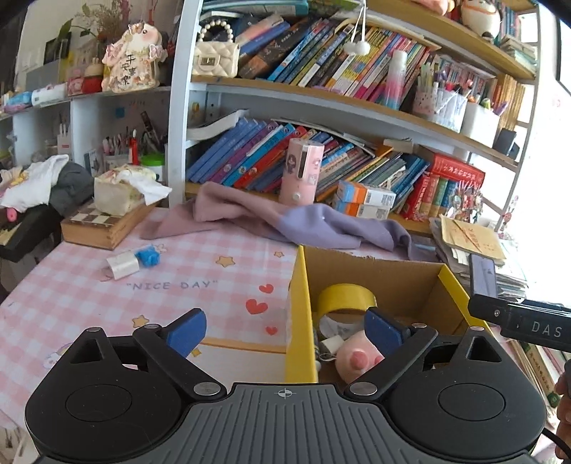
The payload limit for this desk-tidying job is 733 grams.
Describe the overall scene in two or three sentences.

A desk stands in front of shelves packed with books, containers and ornaments. An open box with a few items inside sits on the desk, with soft fabric draped behind it. Black gripper parts fill the bottom of the view.

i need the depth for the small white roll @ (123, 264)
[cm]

around 38.5 cm

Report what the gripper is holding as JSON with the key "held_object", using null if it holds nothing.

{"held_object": null}

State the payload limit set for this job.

733 grams

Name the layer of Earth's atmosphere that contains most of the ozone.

Most of the ozone is in the stratosphere.

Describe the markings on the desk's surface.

The pale desk surface has a fine grid pattern with scattered small pictures, including red hearts.

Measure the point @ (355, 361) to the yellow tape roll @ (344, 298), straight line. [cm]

around 8.3 cm

